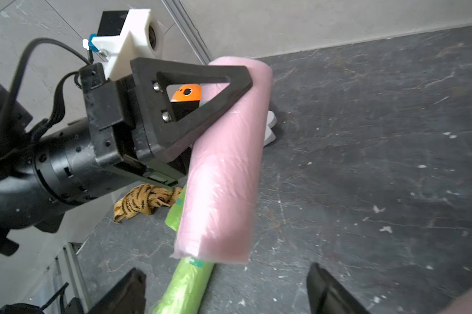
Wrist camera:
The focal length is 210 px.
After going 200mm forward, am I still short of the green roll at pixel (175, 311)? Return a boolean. False
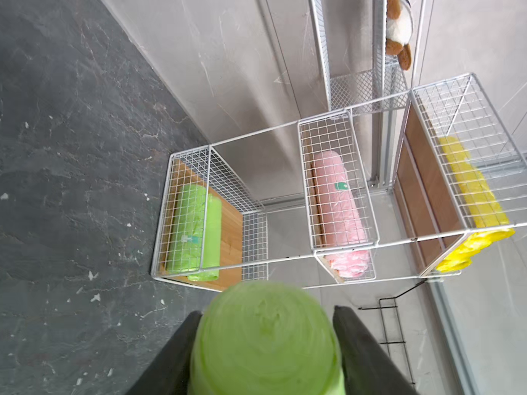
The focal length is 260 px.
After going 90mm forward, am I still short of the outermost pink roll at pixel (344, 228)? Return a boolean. True
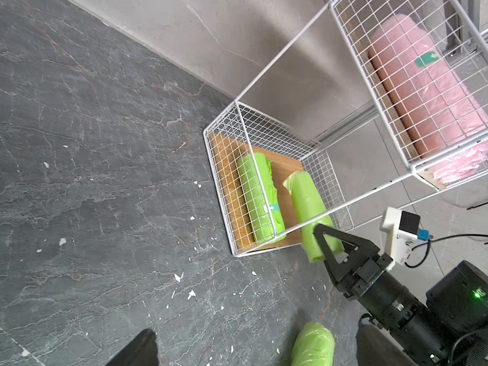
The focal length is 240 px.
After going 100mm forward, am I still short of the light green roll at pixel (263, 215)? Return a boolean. True
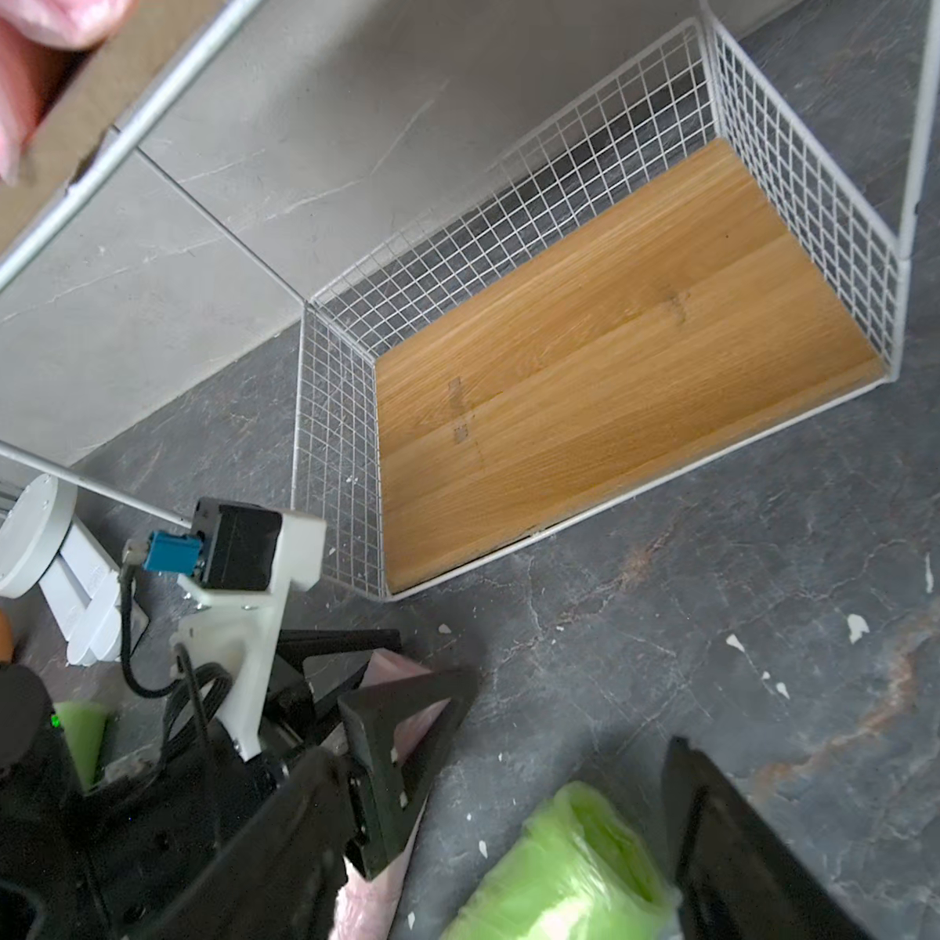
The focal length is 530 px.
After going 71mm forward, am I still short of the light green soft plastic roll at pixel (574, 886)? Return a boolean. False
